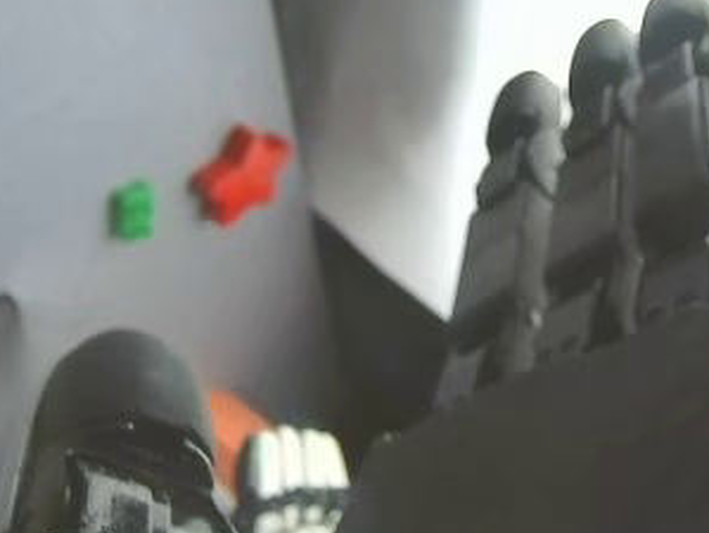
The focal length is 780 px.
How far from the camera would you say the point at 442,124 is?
45.4 cm

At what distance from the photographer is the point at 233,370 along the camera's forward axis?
63.0cm

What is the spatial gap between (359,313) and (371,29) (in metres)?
0.325

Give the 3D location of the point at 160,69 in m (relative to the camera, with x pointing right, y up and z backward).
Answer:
(-0.088, 0.092, -0.386)

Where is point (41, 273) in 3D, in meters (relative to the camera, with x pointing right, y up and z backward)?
(-0.142, -0.002, -0.405)

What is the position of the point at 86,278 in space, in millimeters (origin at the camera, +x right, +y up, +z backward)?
(-131, -5, -435)

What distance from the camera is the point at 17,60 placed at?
32.4 cm

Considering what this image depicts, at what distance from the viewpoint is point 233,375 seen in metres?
0.632

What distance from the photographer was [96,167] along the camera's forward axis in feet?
1.286

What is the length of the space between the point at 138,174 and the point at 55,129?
62 mm

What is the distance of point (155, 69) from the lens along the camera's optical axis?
38.3 centimetres

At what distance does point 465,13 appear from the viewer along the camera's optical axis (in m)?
0.382

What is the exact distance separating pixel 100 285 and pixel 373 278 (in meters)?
0.250

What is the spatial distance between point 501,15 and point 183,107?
6.52 inches

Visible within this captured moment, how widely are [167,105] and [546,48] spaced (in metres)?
0.186

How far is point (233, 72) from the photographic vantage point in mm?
427

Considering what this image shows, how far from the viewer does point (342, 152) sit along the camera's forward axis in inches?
21.10

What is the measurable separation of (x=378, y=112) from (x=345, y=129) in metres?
0.039
